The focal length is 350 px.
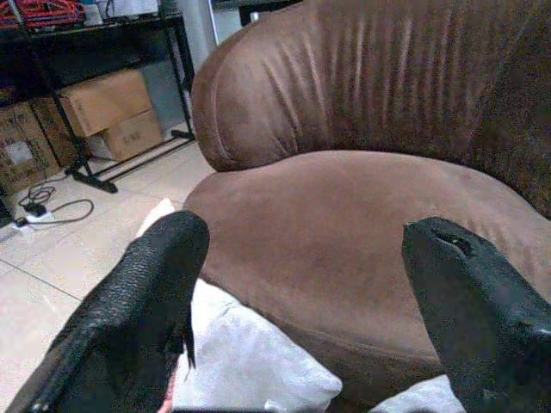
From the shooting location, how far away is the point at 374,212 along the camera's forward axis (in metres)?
0.564

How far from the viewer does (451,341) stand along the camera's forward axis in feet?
0.251

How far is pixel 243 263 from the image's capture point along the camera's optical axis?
54.1 cm

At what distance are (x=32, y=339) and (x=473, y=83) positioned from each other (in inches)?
48.23

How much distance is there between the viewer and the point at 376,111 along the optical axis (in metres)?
0.797

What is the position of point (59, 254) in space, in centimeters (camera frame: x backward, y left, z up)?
(-126.8, 79.7, -17.2)

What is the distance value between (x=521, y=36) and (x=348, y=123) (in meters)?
0.357

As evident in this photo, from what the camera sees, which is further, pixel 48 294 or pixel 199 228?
pixel 48 294

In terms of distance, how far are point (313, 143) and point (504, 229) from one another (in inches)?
18.66

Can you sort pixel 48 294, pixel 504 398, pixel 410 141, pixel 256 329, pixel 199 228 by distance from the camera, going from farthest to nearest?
pixel 48 294 > pixel 410 141 > pixel 256 329 > pixel 199 228 > pixel 504 398

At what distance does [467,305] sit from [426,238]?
2.1 cm

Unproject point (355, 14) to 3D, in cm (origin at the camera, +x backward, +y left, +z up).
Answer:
(-79.1, -17.3, 43.6)

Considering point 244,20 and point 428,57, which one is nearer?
point 428,57

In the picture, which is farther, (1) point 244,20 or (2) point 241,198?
(1) point 244,20

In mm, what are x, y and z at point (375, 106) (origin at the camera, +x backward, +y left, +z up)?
(-795, -219, 228)

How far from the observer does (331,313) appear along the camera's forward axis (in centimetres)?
45.5

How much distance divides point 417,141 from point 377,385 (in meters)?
0.528

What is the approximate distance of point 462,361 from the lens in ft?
0.237

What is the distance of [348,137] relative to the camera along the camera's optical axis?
85.4 cm

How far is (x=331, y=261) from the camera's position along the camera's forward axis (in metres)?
0.497

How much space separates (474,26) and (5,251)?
1640mm

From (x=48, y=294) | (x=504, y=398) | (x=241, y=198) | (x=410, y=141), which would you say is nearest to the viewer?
(x=504, y=398)

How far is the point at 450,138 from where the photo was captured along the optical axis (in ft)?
2.420
